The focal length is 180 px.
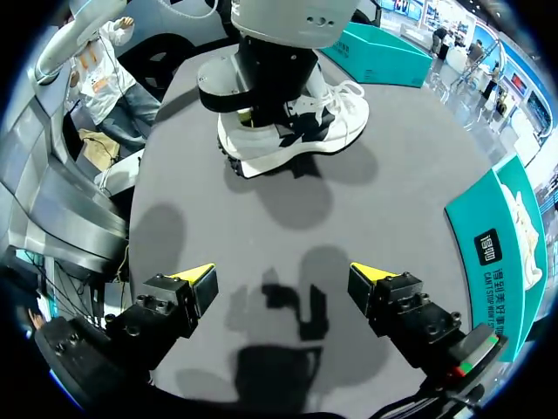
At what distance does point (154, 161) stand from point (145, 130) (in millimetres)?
954

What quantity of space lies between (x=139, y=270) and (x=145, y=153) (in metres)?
0.292

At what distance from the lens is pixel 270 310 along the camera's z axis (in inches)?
8.52

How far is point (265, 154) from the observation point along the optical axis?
0.276 meters

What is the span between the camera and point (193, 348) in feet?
0.616

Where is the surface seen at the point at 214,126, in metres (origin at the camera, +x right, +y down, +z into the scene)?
(-0.156, -0.170, 0.375)

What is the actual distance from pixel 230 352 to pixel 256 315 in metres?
0.074

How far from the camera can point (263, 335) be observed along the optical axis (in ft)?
0.657

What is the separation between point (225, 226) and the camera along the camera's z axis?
10.72 inches

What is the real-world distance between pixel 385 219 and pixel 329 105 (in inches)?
7.92

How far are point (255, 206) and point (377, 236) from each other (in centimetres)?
19.4

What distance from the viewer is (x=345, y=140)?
11.84 inches

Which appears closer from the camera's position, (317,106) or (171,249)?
(317,106)

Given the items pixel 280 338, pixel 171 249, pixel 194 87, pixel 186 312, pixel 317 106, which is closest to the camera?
pixel 186 312

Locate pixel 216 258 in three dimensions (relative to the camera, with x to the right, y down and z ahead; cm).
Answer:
(-9.8, 8.4, 25.2)

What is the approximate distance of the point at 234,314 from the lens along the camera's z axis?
21.5 centimetres

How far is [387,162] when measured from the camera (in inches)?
11.97

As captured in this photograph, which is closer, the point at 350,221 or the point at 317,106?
the point at 317,106

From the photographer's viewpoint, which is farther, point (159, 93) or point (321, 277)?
point (159, 93)

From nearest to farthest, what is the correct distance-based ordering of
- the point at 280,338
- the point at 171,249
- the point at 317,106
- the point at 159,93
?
the point at 280,338 < the point at 317,106 < the point at 171,249 < the point at 159,93

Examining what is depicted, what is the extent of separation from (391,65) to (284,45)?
479 mm

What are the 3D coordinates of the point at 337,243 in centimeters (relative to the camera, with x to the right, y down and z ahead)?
(7.8, 6.0, 25.0)

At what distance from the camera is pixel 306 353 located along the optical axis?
0.605 ft
